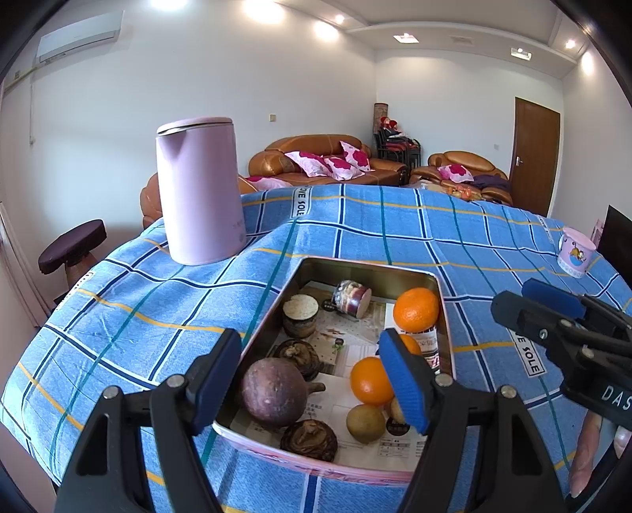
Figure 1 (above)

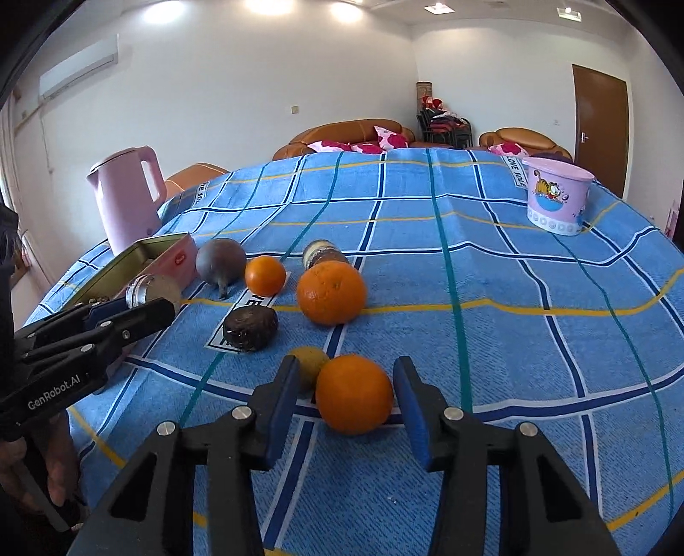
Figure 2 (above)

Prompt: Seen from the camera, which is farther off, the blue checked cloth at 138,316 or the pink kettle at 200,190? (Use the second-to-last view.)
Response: pink kettle

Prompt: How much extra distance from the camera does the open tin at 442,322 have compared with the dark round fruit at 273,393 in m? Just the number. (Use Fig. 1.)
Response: 0.057

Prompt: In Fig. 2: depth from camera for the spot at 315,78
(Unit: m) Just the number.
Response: 2.210

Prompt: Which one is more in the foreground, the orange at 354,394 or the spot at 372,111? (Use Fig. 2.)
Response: orange at 354,394

